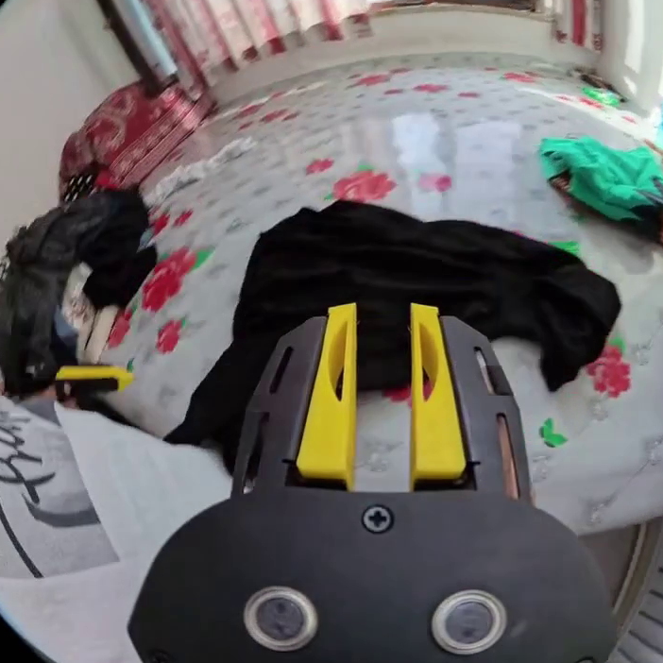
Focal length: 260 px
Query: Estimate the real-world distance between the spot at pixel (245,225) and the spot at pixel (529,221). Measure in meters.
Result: ~0.594 m
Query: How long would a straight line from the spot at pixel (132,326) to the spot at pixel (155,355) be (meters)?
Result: ~0.166 m
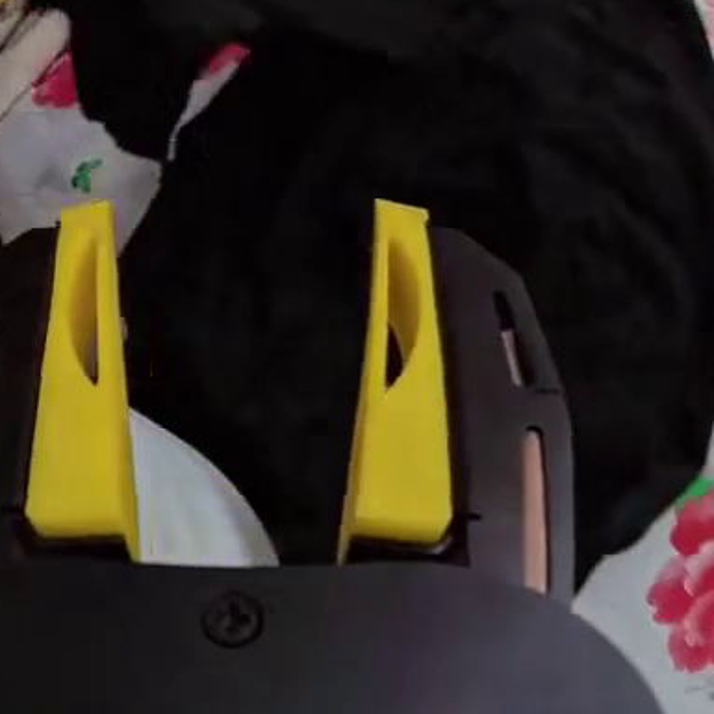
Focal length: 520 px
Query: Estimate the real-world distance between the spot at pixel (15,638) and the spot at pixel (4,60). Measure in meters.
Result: ~0.651 m
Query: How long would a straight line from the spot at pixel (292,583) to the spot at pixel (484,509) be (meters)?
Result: ~0.029 m
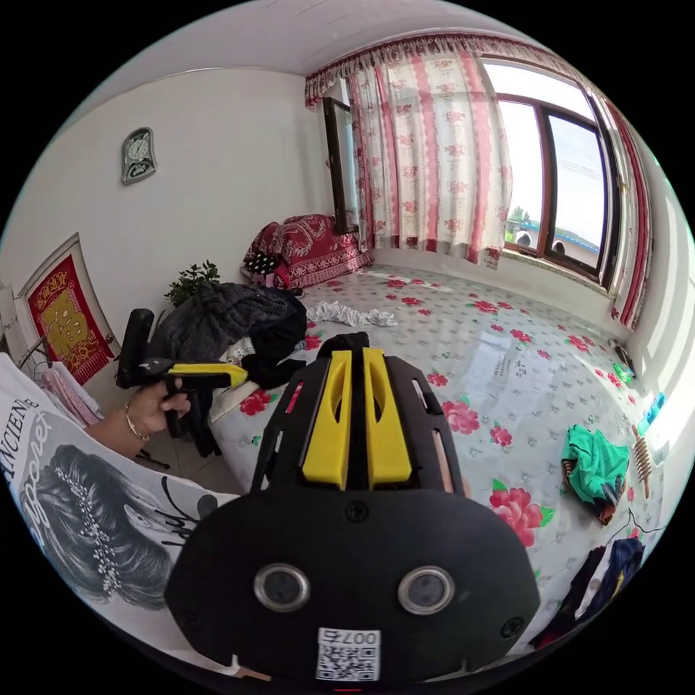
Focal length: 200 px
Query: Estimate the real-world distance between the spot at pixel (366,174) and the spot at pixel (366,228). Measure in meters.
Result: ~0.547 m
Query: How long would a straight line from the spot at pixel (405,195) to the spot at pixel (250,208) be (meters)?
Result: ~1.405 m
